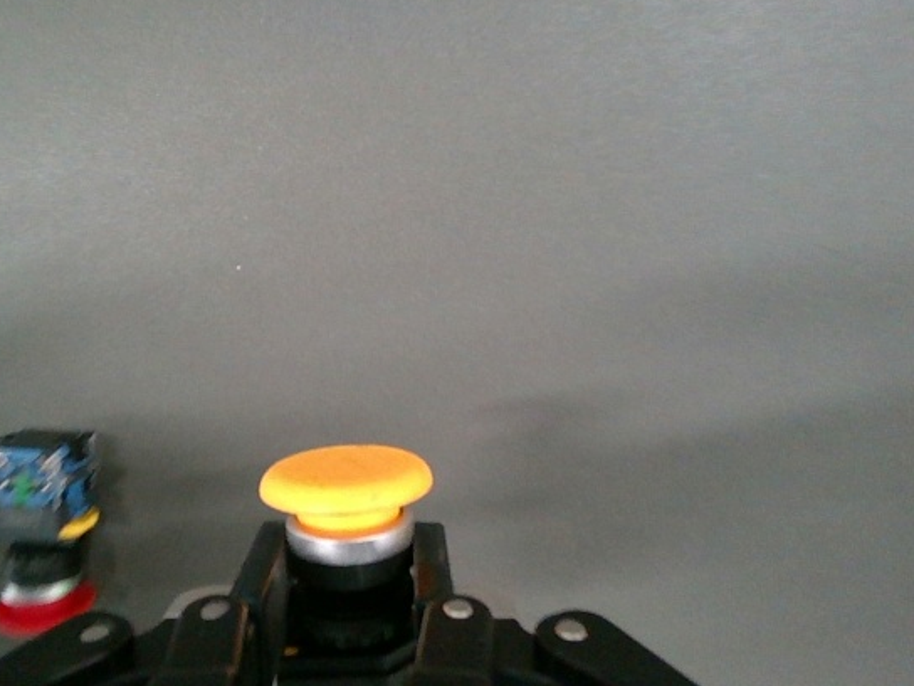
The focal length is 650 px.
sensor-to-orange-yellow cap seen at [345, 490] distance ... 0.139 metres
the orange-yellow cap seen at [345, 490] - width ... 0.037 metres
